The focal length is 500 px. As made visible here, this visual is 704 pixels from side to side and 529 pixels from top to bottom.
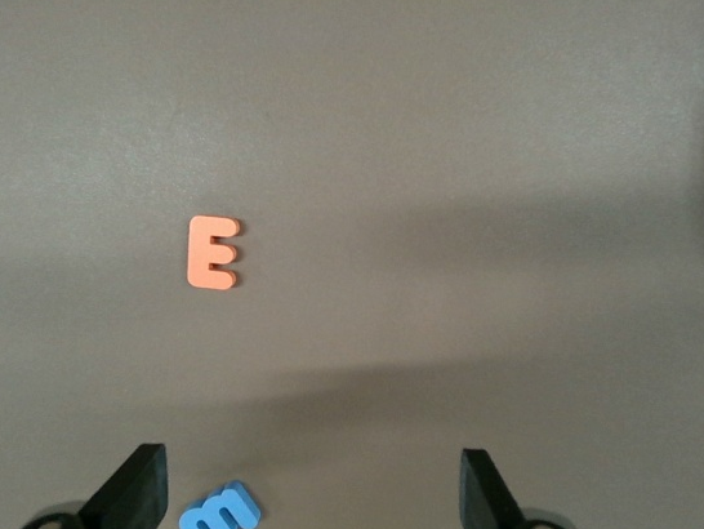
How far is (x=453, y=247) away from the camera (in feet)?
0.739

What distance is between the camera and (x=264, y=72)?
0.216m

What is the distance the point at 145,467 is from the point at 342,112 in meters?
0.156

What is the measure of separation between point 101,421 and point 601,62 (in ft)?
0.920

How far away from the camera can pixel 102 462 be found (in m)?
0.241

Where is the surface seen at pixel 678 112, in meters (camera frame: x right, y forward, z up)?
(0.140, 0.217, 0.065)

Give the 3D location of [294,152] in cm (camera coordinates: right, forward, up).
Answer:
(-2.5, 22.0, 4.9)

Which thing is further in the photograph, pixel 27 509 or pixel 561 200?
pixel 27 509

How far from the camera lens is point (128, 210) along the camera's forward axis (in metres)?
0.224

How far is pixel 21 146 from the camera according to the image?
0.221 metres

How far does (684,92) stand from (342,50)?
0.481 feet

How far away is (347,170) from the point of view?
0.725 feet

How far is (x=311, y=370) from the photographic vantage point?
23.4 cm

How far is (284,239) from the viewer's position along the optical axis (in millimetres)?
225

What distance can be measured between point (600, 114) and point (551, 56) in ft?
0.107

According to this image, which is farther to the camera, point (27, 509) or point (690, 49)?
point (27, 509)

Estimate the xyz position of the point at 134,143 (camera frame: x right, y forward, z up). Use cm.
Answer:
(-9.6, 22.0, 5.3)

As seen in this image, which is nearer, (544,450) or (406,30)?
(406,30)

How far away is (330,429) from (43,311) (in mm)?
147

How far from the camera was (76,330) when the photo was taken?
0.761ft

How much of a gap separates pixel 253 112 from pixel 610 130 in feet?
0.507
